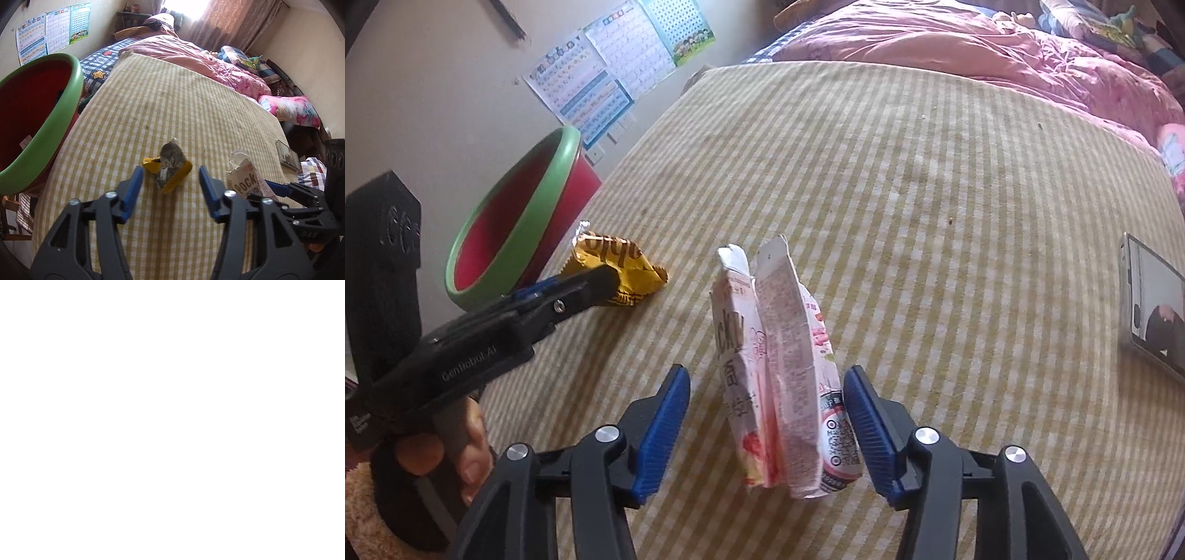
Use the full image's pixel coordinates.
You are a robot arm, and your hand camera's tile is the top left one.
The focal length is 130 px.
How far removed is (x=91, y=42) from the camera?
1418mm

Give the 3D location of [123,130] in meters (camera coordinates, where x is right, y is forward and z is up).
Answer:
(-0.062, 0.160, 0.005)

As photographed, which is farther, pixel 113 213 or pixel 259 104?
pixel 259 104

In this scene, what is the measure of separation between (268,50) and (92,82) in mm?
2940

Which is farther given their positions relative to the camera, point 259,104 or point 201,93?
point 259,104

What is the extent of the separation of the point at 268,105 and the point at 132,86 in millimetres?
1119

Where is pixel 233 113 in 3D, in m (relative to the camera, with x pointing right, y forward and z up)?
(0.138, 0.274, 0.049)

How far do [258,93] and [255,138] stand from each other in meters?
1.128

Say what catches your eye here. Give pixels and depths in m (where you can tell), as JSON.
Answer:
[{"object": "green-rimmed red bin", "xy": [43, 120]}, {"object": "crumpled yellow snack wrapper", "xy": [170, 170], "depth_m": 0.120}, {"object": "yellow-and-white striped sheet", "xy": [172, 103], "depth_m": 0.220}]

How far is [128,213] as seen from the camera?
6.8cm

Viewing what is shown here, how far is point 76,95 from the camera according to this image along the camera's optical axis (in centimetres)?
11.5

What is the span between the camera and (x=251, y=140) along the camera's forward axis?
24.6 centimetres

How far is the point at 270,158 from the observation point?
23.6 cm

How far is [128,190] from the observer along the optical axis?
8.2cm

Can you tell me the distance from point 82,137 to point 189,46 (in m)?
1.243

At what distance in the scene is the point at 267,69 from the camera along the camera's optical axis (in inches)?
54.96

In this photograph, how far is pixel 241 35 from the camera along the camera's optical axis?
177.2 centimetres
